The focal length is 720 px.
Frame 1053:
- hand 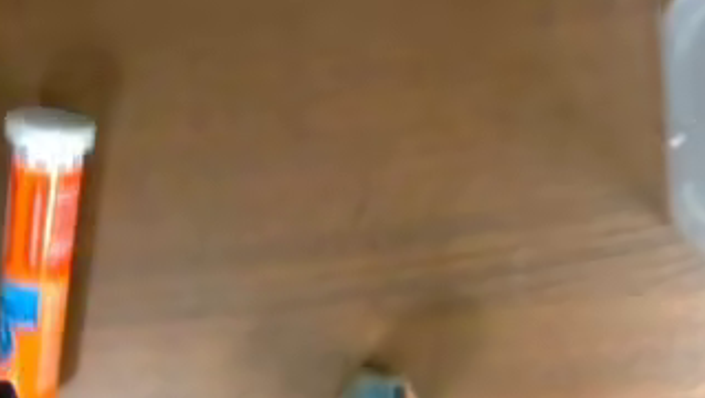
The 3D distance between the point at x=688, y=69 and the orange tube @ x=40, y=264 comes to 285 mm.
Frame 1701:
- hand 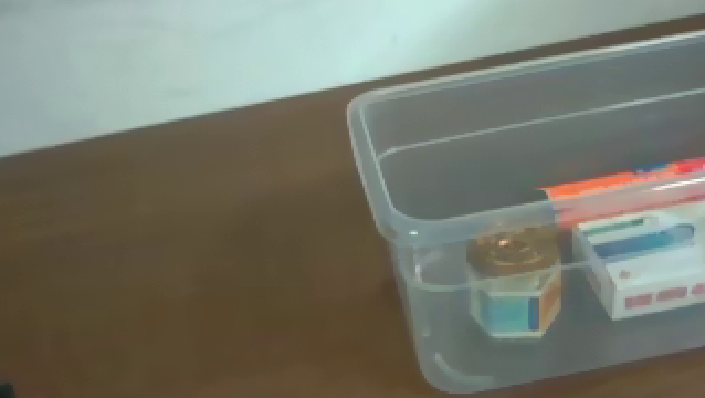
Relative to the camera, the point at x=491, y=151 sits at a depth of 360 mm.
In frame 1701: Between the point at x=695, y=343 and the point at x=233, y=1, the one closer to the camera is the point at x=695, y=343.
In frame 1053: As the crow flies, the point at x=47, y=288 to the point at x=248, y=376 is 99 mm.
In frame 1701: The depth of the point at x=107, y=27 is 586 mm.
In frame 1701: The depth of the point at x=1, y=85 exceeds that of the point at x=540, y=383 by 273 mm.
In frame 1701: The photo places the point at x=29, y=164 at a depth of 602 mm.
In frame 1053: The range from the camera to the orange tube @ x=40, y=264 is 308 mm.
